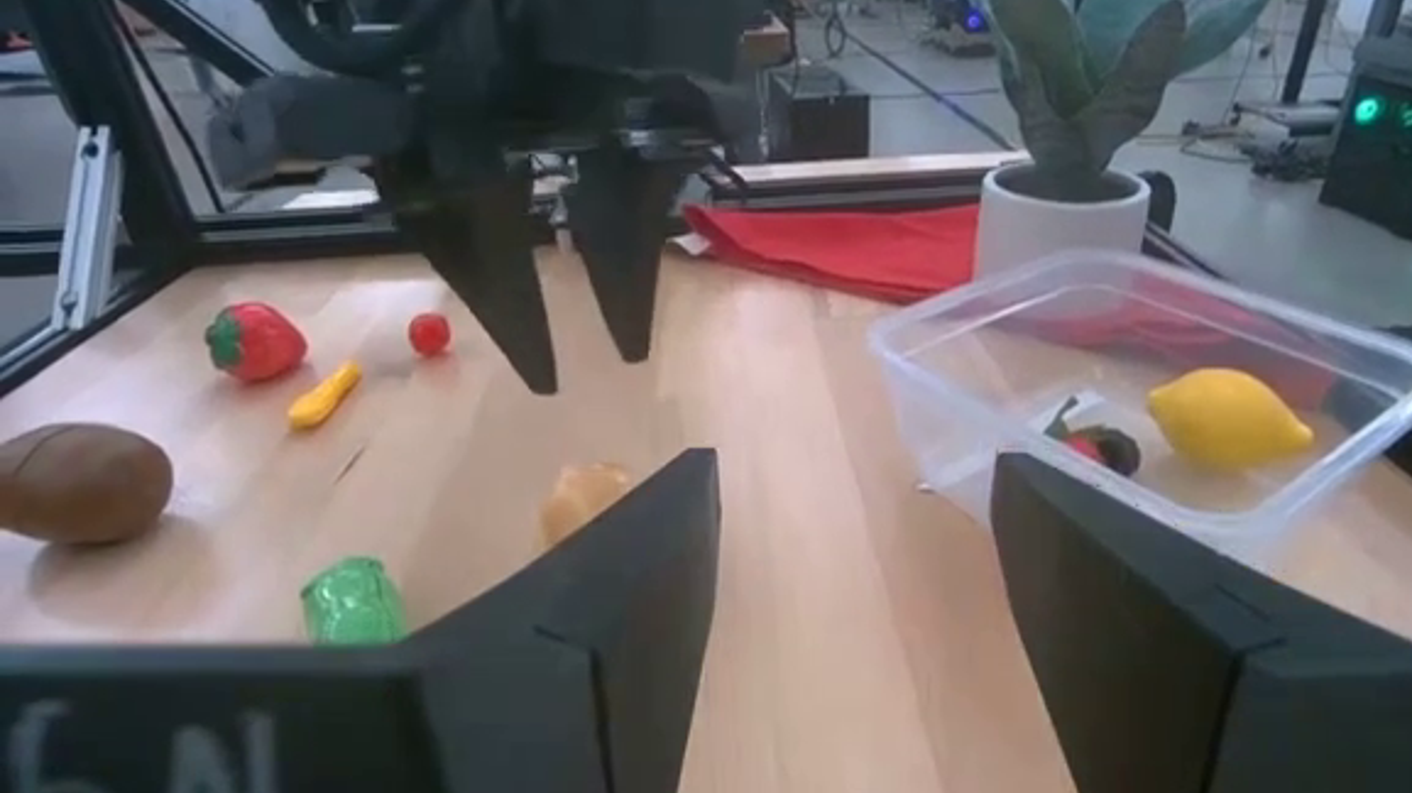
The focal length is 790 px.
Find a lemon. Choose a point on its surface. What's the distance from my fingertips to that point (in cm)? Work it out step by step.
Where the fingertips would meet: pixel (856, 505), depth ≈ 10.9 cm
Lemon: pixel (1232, 427), depth ≈ 33.4 cm
Ahead = object depth - fingertip depth = 33.4 - 10.9 = 22.5 cm
Right of the fingertips ≈ 18.2 cm
Down from the fingertips ≈ 0.6 cm
Total distance = sqrt(ahead^2 + right^2 + down^2) = sqrt(22.5^2 + 18.2^2 + 0.6^2) = 28.9 cm
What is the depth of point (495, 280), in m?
0.25
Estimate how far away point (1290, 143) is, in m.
3.32
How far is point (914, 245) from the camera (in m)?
0.59
